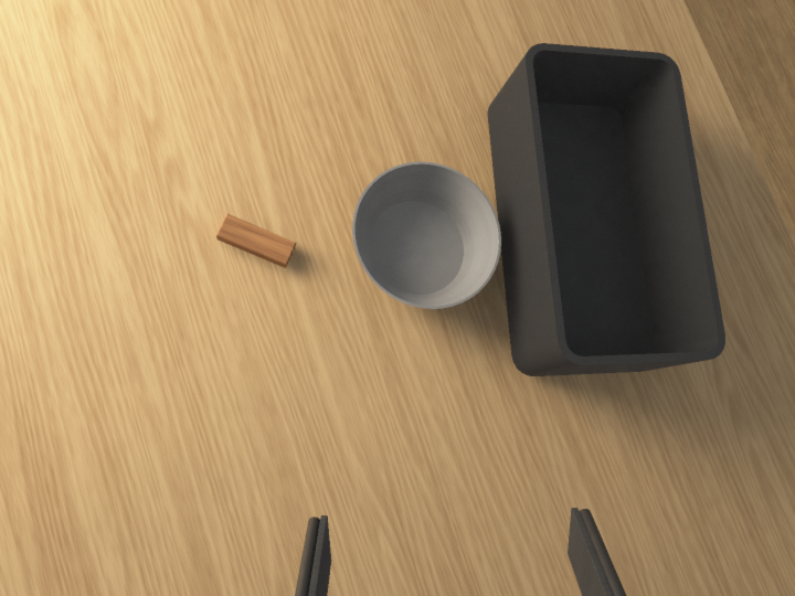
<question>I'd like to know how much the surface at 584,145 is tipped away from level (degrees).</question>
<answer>0°.</answer>
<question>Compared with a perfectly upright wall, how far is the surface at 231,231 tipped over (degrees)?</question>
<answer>90°.</answer>
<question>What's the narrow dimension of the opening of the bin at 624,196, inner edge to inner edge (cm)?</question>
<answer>11.9 cm.</answer>
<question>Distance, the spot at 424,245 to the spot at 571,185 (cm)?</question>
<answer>14.3 cm.</answer>
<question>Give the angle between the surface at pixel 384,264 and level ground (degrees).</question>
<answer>0°.</answer>
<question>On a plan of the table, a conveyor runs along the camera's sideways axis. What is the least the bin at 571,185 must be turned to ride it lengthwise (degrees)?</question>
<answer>86°.</answer>
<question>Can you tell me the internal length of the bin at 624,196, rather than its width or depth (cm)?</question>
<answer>23.0 cm.</answer>
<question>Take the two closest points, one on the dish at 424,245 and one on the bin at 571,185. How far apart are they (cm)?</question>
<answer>1.5 cm.</answer>
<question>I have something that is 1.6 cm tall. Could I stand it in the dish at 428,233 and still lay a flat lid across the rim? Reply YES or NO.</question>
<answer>YES.</answer>
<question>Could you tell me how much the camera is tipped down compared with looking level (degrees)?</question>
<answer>72°.</answer>
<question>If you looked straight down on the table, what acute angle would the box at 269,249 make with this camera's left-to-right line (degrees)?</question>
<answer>20°.</answer>
